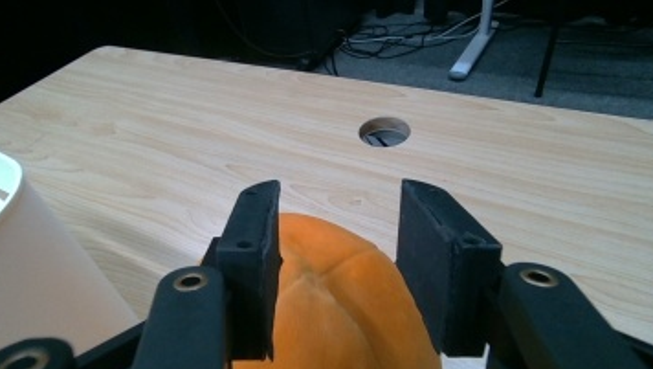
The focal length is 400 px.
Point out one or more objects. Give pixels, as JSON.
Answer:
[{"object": "ball", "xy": [334, 325]}]

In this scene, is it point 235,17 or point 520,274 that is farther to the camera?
point 235,17

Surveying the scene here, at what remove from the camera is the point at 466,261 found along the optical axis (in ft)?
0.242

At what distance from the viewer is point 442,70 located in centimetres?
167.6

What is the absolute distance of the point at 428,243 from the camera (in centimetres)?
8.6

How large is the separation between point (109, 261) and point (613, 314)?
1.161 feet

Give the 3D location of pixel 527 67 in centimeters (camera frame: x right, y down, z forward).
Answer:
(79.6, -46.7, 162.0)

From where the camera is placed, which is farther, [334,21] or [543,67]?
[334,21]

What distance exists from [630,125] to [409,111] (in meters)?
0.190

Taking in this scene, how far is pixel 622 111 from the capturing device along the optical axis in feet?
4.468

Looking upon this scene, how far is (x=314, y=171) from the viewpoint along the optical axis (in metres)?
0.366

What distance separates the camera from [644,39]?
1.661 m

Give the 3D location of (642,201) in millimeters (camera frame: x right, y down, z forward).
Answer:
(231, 12, 302)

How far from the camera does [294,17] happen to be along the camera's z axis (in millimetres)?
1605

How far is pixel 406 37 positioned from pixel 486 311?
203.1cm

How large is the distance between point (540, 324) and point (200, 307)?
0.050 metres

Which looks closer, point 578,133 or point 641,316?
point 641,316

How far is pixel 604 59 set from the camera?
1595 millimetres
